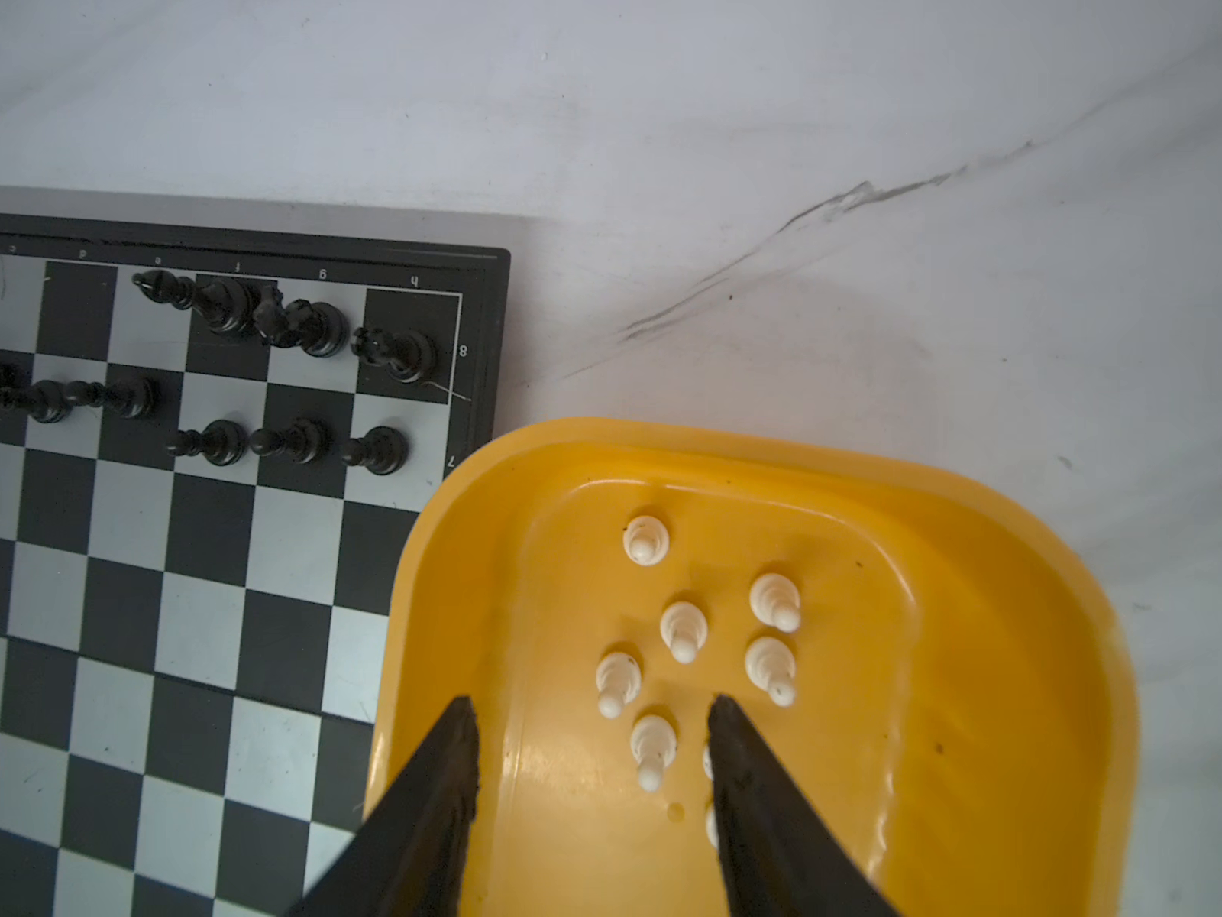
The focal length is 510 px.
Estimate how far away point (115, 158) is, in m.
0.225
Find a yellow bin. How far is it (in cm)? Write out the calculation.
Location: (1064, 604)
Edges: (383, 667), (1129, 667)
Size in pixels = 1129 − 383 = 746 px
True size ≈ 16.2 cm
Depth = focal length × true size ÷ size in pixels = 510 × 16.2 ÷ 746 = 11.1 cm
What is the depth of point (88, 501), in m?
0.200
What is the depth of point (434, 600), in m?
0.139
